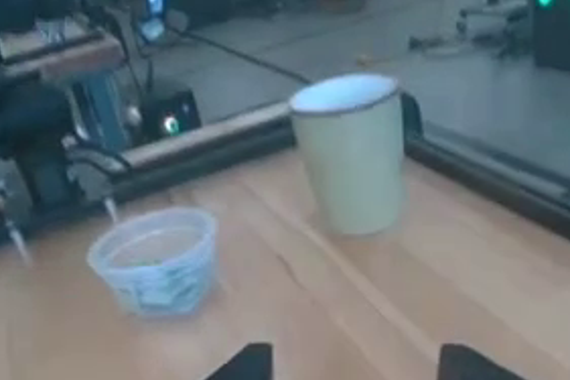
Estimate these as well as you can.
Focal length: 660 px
I'm about to grab the opaque cream cup at x=351, y=153. How wide is it, in cm?
8.3
In the real world, how long is the opaque cream cup at x=351, y=153, in cm?
13.7
How far is the opaque cream cup at x=351, y=153 from where the picture was taken, in cm?
52.1
